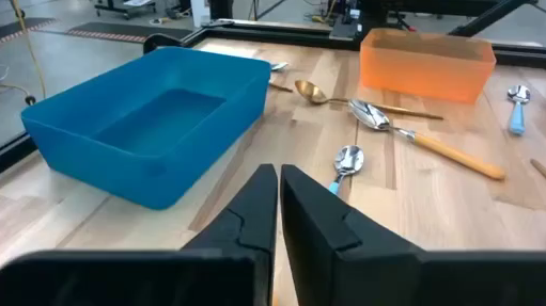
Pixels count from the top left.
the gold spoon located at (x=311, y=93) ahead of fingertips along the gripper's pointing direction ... 15.6 inches.
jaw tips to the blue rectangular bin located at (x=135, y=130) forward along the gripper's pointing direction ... 12.6 inches.
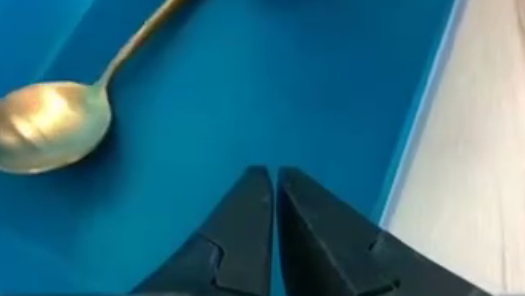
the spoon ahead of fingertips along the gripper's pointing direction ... 3.7 inches.
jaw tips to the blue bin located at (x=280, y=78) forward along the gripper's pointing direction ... 3.9 inches.
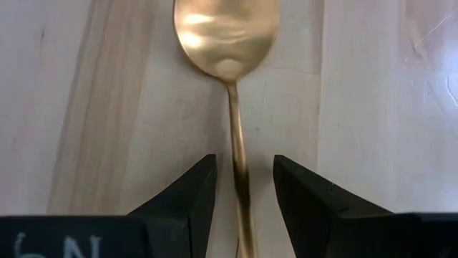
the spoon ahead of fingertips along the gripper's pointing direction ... 0.7 inches.
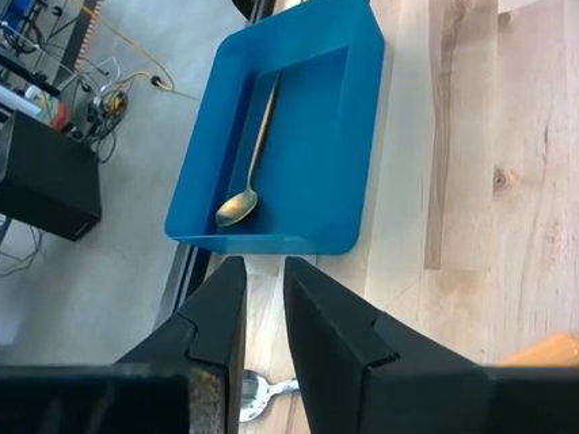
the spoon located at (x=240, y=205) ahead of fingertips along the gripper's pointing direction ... 12.6 inches.
